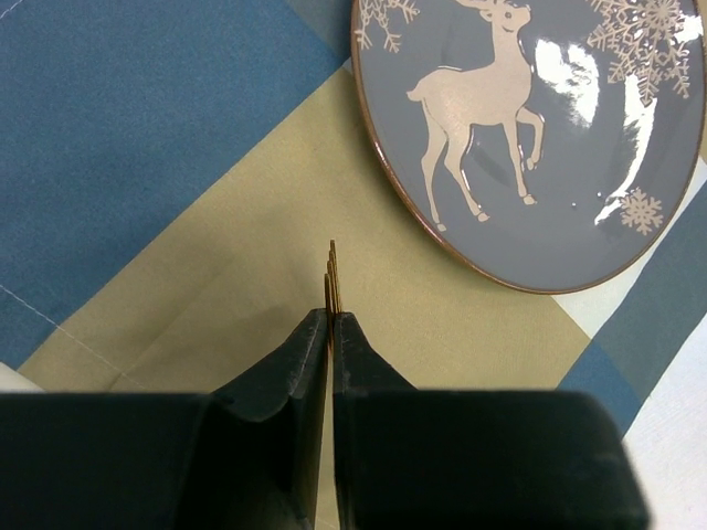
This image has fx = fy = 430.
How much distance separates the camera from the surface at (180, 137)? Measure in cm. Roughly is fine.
The camera is 17 cm from the surface at (180, 137).
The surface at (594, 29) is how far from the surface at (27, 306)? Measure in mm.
Around 293 mm, point to point.
